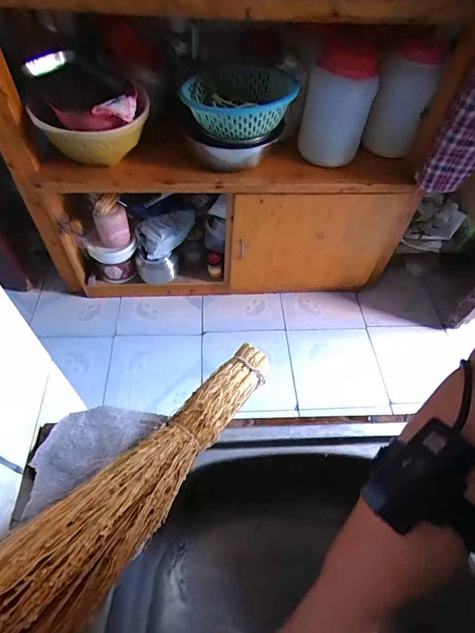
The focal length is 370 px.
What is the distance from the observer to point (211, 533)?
1.412 feet

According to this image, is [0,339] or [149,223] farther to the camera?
[149,223]

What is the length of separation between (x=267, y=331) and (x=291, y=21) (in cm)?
84.2

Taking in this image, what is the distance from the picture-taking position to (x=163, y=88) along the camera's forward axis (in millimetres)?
1002

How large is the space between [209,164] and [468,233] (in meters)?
0.881

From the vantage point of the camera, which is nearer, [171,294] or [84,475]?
[84,475]

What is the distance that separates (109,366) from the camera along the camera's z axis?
1133 mm

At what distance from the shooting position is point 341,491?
1.452 feet

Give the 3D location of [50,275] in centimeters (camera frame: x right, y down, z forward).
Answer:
(-65.5, -14.3, 129.0)

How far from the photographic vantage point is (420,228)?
126.3cm

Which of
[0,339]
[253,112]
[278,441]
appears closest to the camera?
[0,339]

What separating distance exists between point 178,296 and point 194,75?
26.26 inches

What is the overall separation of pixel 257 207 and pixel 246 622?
892mm

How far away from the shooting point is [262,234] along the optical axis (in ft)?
3.704

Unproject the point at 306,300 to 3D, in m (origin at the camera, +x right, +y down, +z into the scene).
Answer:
(0.252, -0.058, 1.349)

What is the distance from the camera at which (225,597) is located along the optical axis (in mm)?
403

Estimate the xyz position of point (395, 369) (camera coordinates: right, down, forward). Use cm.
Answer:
(54.2, 18.2, 126.0)

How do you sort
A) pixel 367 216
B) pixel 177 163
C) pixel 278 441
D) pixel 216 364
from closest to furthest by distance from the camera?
pixel 278 441 → pixel 177 163 → pixel 367 216 → pixel 216 364

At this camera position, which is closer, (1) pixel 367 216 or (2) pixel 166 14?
(2) pixel 166 14

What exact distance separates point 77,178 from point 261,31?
1.764ft

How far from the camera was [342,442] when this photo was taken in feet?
1.206

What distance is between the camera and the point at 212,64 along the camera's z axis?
96.7 centimetres

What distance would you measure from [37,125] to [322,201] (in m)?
0.718
